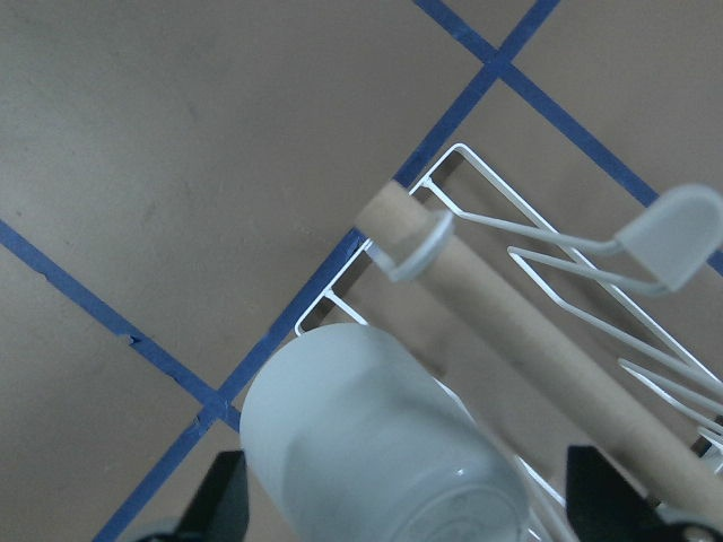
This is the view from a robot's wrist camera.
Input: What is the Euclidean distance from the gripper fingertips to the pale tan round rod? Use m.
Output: Close to 0.076 m.
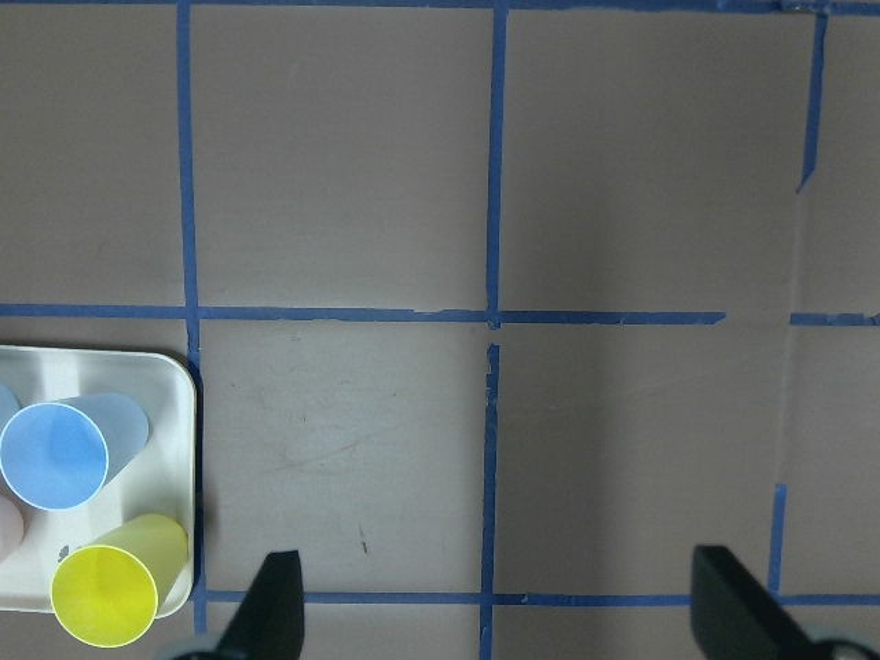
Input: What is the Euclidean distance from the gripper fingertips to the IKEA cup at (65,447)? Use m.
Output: Close to 0.441 m.
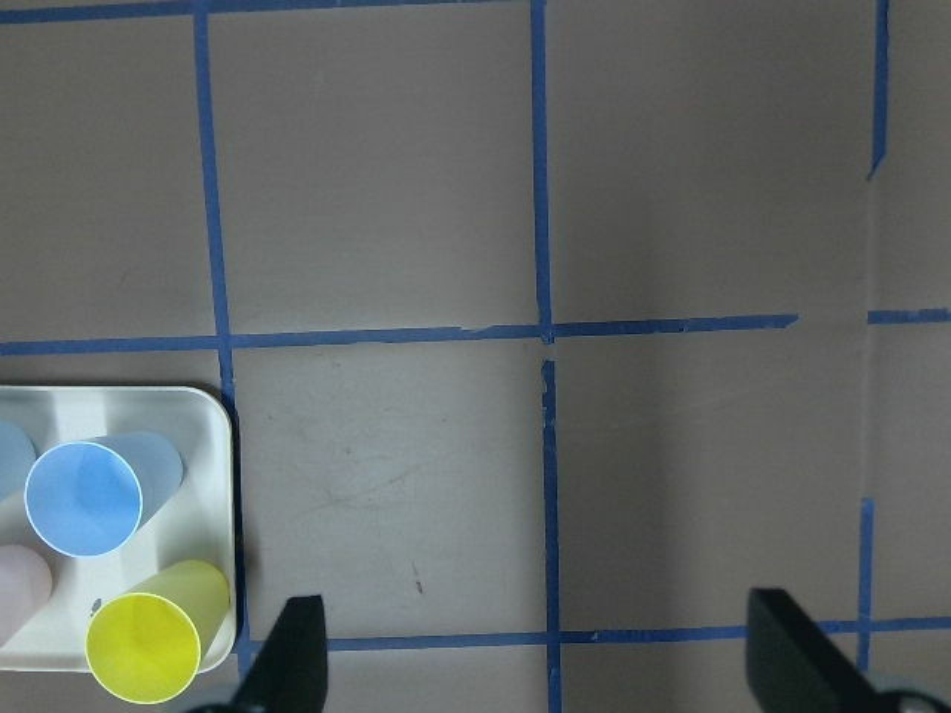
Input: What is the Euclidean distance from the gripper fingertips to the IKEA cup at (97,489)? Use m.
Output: Close to 0.433 m.
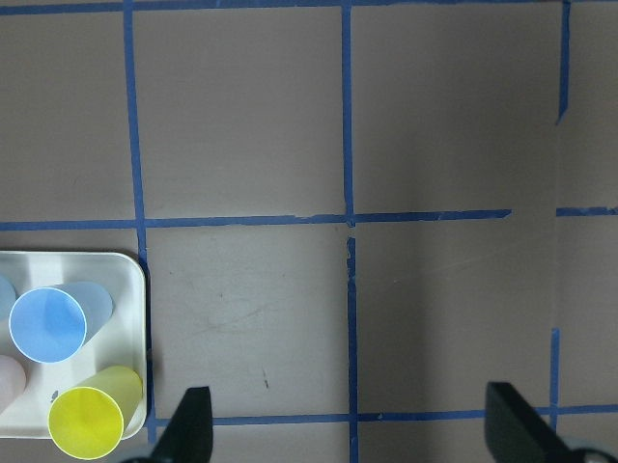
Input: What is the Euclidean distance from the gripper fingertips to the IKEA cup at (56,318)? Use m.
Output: Close to 0.436 m.
